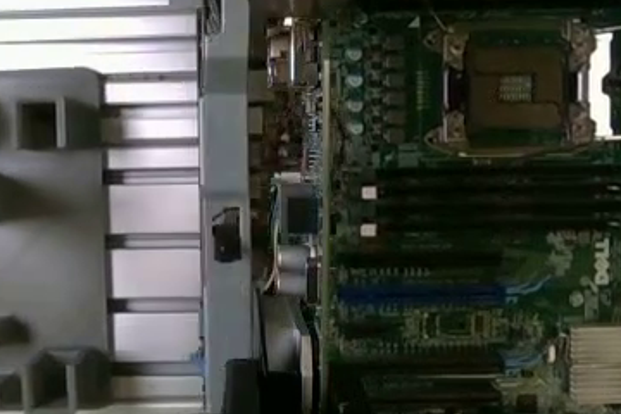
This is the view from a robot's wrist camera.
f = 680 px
From the camera, how far is the CPU socket seen at (513, 73)?
A) 159 centimeters
B) 324 centimeters
C) 78 centimeters
D) 38 centimeters
D
Would you say the CPU socket seen at (513, 73) is wider than 18 centimeters?
A) No
B) Yes
A
